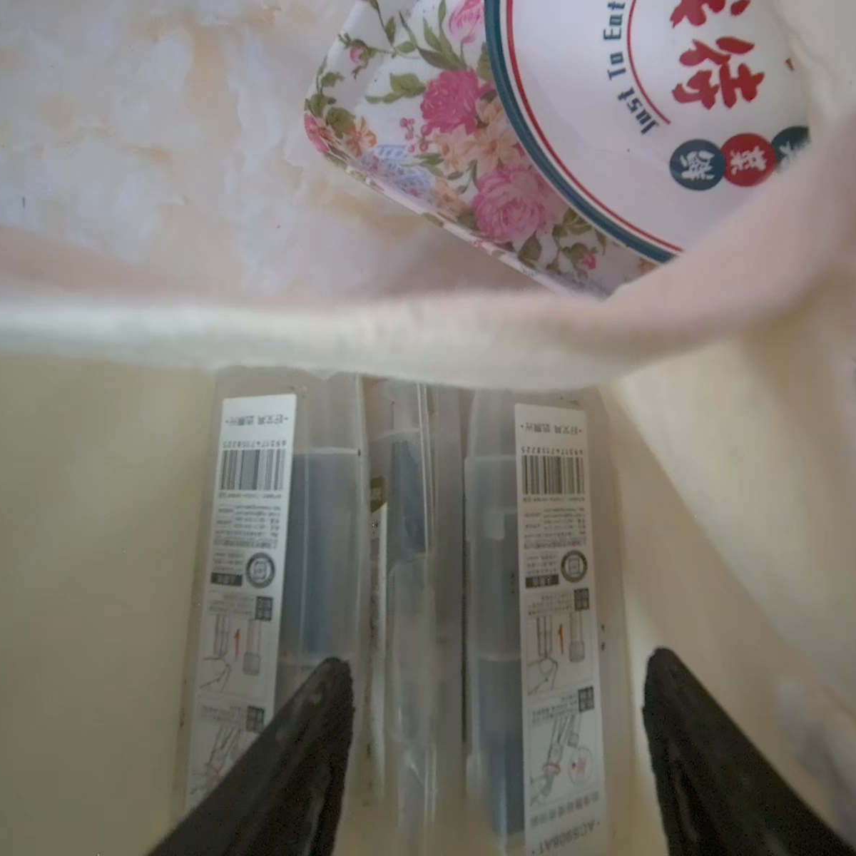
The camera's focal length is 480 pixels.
Q1. If the rimmed plate near <650, 93> were moved to the right, would it end up farther from the gripper?
A) Yes B) No
A1. A) Yes

Q2. Which vertical direction in image space decreases the gripper's distance from the rimmed plate near <650, 93>?
A) up B) down
A2. A) up

